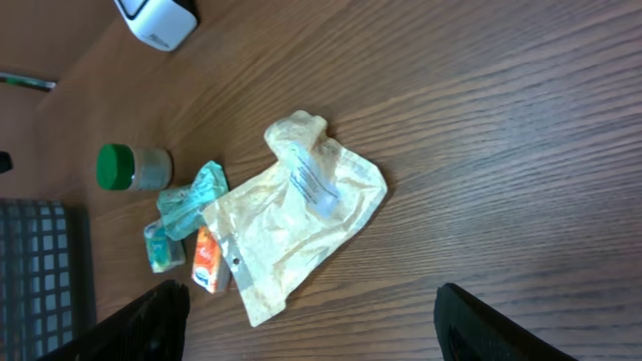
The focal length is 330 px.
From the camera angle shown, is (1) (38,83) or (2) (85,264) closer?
(2) (85,264)

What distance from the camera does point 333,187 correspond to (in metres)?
0.312

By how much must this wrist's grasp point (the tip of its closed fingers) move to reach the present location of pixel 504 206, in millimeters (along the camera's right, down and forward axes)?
(141, -14, 151)

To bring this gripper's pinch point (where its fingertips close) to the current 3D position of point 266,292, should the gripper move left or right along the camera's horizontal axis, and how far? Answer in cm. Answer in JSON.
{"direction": "left", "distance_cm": 5.8}

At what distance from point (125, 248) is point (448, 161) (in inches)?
22.68

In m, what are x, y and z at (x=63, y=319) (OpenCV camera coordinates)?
(-0.476, 0.263, 0.603)

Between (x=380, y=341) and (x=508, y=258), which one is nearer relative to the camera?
(x=508, y=258)

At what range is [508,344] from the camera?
0.201ft

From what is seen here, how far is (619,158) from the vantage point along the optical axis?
0.686ft

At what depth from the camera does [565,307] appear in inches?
8.79

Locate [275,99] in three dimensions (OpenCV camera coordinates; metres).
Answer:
(-0.051, -0.093, 0.384)

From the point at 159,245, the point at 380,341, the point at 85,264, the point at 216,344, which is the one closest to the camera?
the point at 380,341

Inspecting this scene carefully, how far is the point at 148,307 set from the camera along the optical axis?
0.074 metres

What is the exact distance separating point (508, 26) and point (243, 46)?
0.302 m

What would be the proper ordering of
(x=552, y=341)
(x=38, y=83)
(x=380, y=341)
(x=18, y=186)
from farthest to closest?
(x=18, y=186), (x=38, y=83), (x=380, y=341), (x=552, y=341)

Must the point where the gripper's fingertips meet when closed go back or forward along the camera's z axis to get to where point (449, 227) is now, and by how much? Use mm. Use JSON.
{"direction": "forward", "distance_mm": 174}

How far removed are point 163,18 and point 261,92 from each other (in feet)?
0.642

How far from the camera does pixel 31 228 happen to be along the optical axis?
0.588 meters

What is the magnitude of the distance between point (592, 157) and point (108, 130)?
29.16 inches

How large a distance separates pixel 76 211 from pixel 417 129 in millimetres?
700

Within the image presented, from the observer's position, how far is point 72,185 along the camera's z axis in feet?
2.438

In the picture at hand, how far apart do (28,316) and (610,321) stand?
79.0 centimetres

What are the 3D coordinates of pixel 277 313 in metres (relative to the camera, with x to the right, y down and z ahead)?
(-0.044, 0.145, 0.350)

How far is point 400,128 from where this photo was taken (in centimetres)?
29.5

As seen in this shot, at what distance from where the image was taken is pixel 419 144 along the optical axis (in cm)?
28.4

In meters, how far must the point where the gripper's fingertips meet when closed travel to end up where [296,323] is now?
0.293

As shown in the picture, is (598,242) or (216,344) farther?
(216,344)
